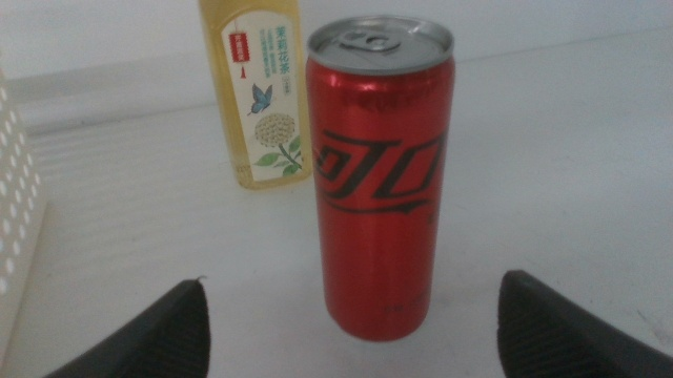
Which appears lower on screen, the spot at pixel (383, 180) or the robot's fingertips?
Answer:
the robot's fingertips
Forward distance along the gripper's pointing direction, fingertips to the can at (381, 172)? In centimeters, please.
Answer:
6.7 centimeters
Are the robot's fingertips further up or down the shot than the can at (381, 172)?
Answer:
down
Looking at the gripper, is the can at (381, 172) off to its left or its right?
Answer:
right
